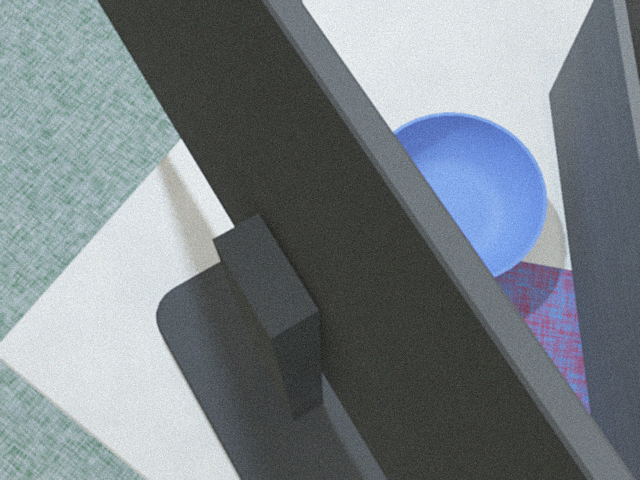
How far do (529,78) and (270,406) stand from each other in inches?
13.95

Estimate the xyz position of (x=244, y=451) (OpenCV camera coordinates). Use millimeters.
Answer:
(-55, 154, 641)

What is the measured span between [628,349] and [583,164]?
152 millimetres

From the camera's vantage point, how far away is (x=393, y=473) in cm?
48.0

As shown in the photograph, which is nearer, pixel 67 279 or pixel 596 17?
pixel 596 17

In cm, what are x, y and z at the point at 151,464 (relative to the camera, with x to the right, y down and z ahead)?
(-12.5, 16.6, 65.1)

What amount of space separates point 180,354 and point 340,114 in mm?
494

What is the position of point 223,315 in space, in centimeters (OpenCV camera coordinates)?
(-7.4, 5.8, 67.5)

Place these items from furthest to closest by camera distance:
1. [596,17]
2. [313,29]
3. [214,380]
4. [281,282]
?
[214,380]
[596,17]
[281,282]
[313,29]

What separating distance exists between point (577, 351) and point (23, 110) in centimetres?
111.5

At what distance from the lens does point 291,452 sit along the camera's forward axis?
0.64m

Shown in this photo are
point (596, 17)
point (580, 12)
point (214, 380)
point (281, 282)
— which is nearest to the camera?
point (281, 282)

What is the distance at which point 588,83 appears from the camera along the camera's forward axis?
25.01 inches

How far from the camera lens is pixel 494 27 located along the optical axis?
771 millimetres

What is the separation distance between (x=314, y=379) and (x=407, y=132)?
24.4 cm

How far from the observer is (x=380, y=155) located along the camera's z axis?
0.19 metres

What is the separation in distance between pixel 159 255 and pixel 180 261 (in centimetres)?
1.8

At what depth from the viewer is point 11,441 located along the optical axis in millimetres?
1306

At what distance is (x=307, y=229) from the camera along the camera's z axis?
319 mm

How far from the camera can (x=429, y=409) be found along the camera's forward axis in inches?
11.19

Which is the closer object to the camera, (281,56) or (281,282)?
(281,56)

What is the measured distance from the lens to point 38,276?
1.39 metres

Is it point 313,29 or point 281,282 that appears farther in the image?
point 281,282
